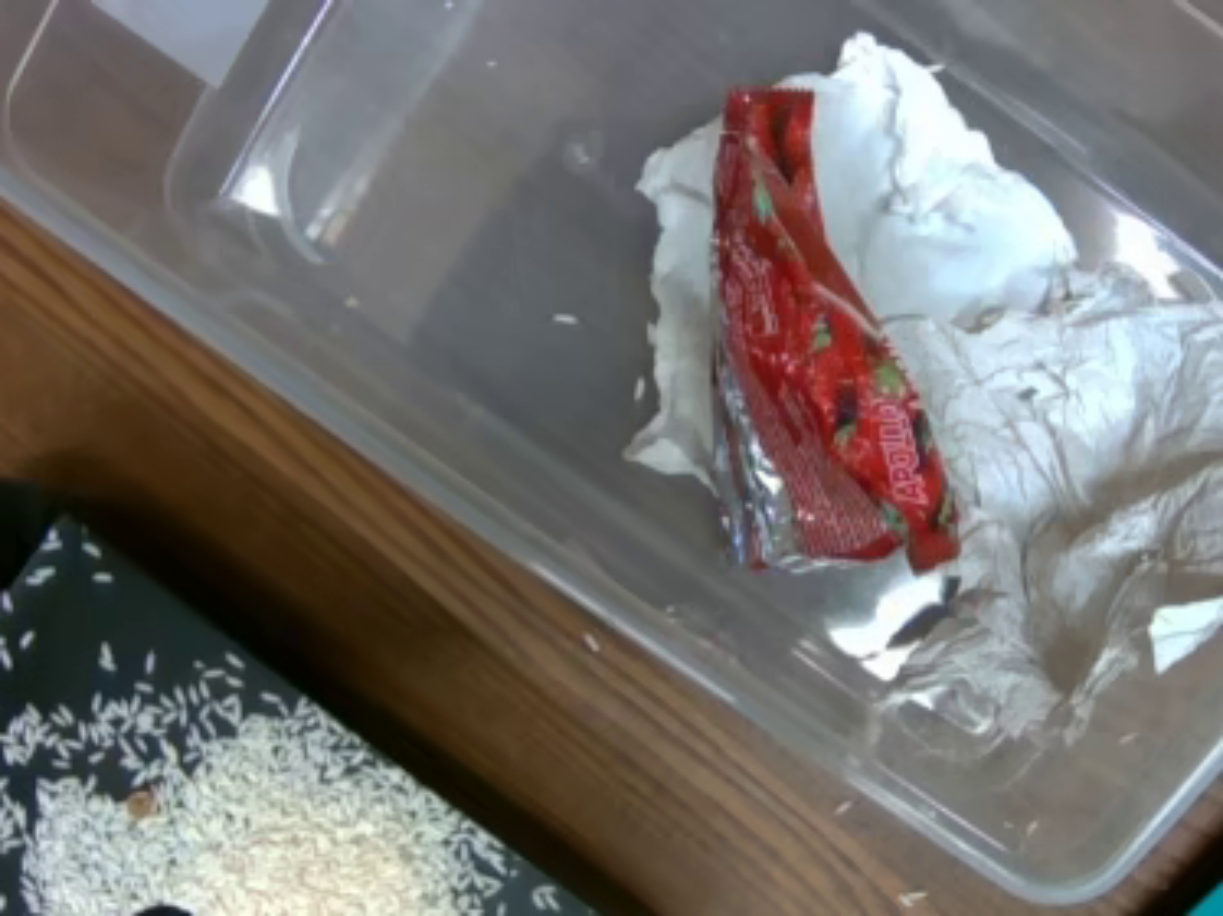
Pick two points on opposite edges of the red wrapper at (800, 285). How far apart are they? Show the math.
Actual size ≈ 12.1 cm
Edges: (765, 91), (850, 561)
Size in pixels = √((850 − 765)² + (561 − 91)²) = 478 px
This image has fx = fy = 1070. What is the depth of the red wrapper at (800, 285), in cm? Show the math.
Depth = focal length × actual size / size in pixels = 1070 × 12.1 / 478 = 27.1 cm
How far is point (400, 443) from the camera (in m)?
0.251
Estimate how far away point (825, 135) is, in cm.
29.9
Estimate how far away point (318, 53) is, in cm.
31.6
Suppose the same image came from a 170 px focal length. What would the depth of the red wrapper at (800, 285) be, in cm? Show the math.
Depth = focal length × actual size / size in pixels = 170 × 12.1 / 478 = 4.3 cm
